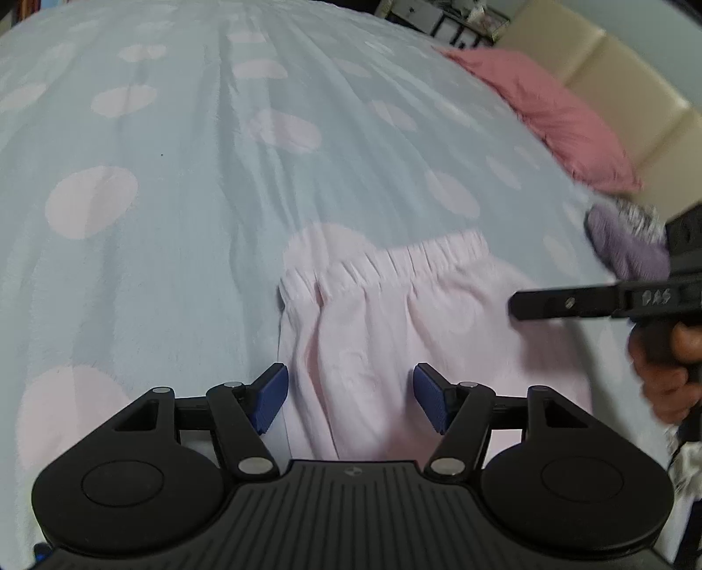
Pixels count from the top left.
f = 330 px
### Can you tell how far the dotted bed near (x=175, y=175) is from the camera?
194 mm or so.

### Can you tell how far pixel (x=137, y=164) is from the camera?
185 mm or so.

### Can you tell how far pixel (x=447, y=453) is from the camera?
64 mm or so.

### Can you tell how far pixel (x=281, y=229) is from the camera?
206 mm or so.

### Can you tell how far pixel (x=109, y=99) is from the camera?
207 mm or so.

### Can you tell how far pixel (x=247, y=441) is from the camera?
69 mm or so.

